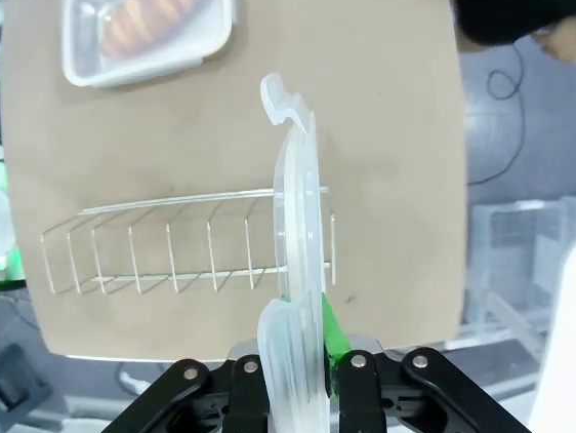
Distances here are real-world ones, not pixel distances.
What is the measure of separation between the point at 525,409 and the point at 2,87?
202.7cm

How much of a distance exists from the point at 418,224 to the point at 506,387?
156.0 cm

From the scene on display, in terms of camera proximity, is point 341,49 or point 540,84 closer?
point 341,49

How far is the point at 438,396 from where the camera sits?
0.280 ft

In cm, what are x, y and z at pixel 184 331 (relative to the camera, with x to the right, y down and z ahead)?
(-13.2, 14.6, 45.0)

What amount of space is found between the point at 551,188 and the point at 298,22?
135.4 cm

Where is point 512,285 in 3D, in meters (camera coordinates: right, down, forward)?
(0.907, 0.272, 1.301)

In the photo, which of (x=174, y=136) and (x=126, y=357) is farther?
(x=126, y=357)

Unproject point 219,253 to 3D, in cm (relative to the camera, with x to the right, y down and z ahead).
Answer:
(-7.9, 4.3, 42.7)

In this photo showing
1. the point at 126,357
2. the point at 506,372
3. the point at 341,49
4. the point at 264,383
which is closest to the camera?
the point at 264,383

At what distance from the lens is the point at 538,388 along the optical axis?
1.505ft

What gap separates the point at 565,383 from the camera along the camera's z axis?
0.454m

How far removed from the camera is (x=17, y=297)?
1.484 meters

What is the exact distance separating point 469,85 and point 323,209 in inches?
42.68

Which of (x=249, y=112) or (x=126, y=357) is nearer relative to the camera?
(x=249, y=112)

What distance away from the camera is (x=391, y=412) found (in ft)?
0.325

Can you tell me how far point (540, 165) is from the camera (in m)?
1.217

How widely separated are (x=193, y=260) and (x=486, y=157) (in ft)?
3.884

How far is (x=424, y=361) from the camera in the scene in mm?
99

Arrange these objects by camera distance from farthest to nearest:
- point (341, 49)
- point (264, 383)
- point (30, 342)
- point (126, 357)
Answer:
1. point (30, 342)
2. point (126, 357)
3. point (341, 49)
4. point (264, 383)

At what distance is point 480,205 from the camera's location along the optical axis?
48.68 inches

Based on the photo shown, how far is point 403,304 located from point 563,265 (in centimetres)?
24.9

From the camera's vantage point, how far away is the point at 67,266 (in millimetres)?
443
